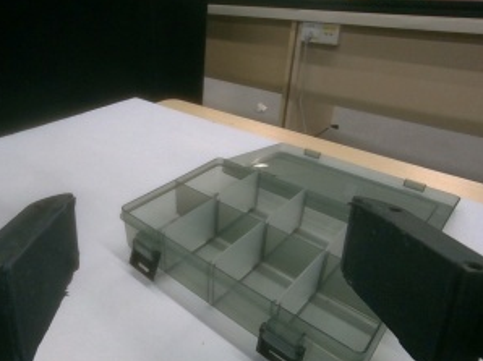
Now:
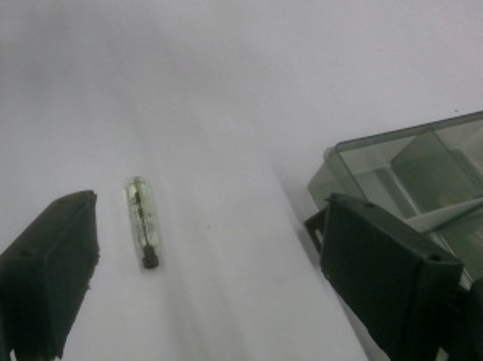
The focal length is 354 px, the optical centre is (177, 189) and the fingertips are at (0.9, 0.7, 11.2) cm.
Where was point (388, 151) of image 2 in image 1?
[165, 204]
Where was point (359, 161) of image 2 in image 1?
[150, 216]
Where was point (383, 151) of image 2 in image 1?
[162, 205]
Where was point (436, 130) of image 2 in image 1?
[185, 182]
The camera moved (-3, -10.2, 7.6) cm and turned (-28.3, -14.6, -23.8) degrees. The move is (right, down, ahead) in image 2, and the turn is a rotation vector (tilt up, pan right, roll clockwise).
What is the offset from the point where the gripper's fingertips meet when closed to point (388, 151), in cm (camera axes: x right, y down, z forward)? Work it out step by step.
In image 1: (165, 204)
Lens distortion: small
Without the rotation = (165, 204) rotated by (28.3, 14.6, 23.8) degrees = (294, 34)
Disparity in y = 34 - 151 = -117 px
Pixels from centre = 34 - 189 = -155 px
Depth = (focal length * move down - pixels from centre * move ahead) / disparity = (354 * (-10.2) - (-155) * 7.6) / (-117) = (-3610.8 - (-1178)) / (-117) = -2432.8 / (-117) = 20.8 cm
Right of the camera = (x - centre x) * depth / focal length = (388 - 177) * 20.8 / 354 = 12.4 cm
Down from the camera = (y - centre y) * depth / focal length = (151 - 189) * 20.8 / 354 = -2.2 cm
Offset = (right, down, depth) - fingertips = (12.4, -2.2, 20.8) - (0.9, 0.7, 11.2) = (11.5, -2.9, 9.6) cm
Between the fingers? no
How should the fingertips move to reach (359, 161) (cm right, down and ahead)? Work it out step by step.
In image 1: (150, 216)
Lens distortion: small
Without the rotation = (150, 216) rotated by (28.3, 14.6, 23.8) degrees = (272, 41)
Disparity in y = 41 - 161 = -120 px
Pixels from centre = 41 - 189 = -148 px
Depth = (focal length * move down - pixels from centre * move ahead) / disparity = (354 * (-10.2) - (-148) * 7.6) / (-120) = (-3610.8 - (-1124.8)) / (-120) = -2486 / (-120) = 20.7 cm
Right of the camera = (x - centre x) * depth / focal length = (359 - 177) * 20.7 / 354 = 10.6 cm
Down from the camera = (y - centre y) * depth / focal length = (161 - 189) * 20.7 / 354 = -1.6 cm
Offset = (right, down, depth) - fingertips = (10.6, -1.6, 20.7) - (0.9, 0.7, 11.2) = (9.7, -2.3, 9.5) cm
Between the fingers? no
